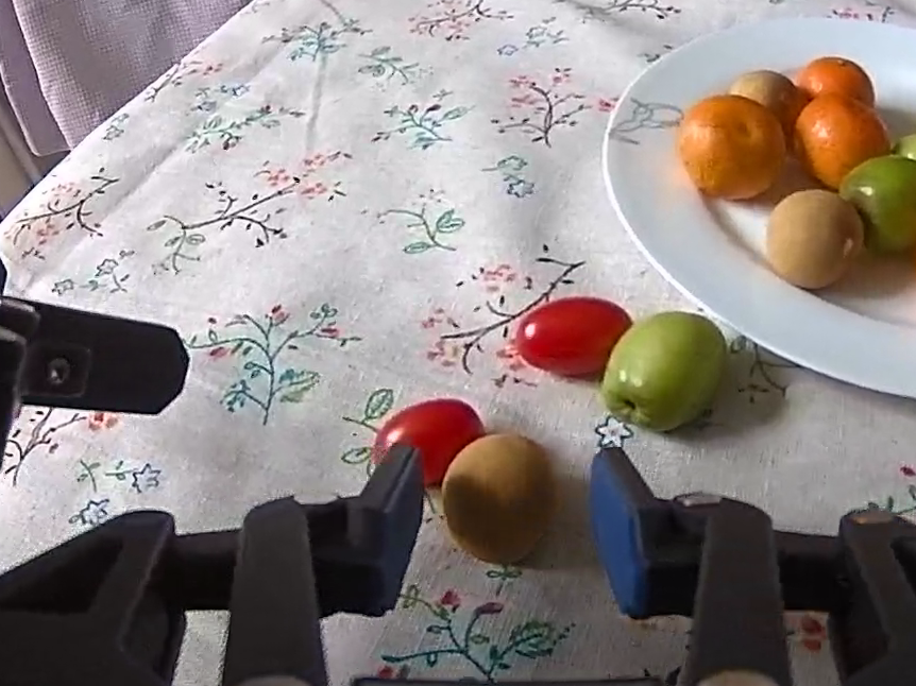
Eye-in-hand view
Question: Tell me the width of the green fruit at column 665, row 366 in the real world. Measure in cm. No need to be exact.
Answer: roughly 3cm

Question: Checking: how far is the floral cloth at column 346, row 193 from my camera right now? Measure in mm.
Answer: 285mm from the camera.

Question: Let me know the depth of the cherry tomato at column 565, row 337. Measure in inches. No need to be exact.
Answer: Depth: 8in.

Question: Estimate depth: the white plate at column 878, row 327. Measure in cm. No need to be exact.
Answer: Around 20cm.

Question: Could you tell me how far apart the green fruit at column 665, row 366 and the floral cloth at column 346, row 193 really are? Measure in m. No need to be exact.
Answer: I get 0.15m.

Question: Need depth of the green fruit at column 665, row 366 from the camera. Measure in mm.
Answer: 182mm.

